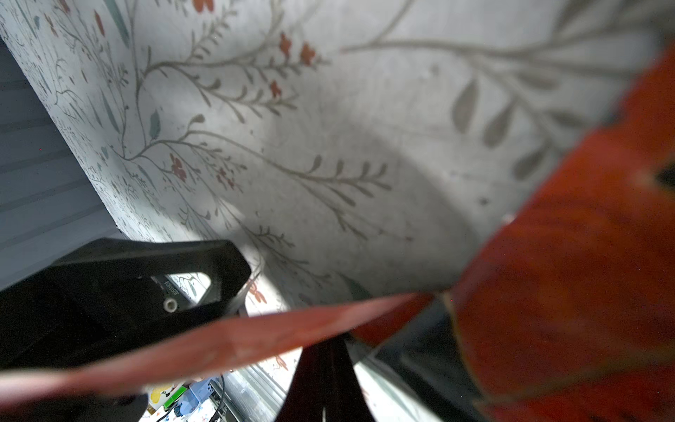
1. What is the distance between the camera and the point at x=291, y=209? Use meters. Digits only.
0.077
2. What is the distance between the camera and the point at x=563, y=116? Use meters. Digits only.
0.030
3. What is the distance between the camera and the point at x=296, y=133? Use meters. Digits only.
0.061
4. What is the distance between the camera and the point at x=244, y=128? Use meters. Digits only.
0.074
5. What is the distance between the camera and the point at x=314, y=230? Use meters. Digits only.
0.074
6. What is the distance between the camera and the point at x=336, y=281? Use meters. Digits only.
0.078
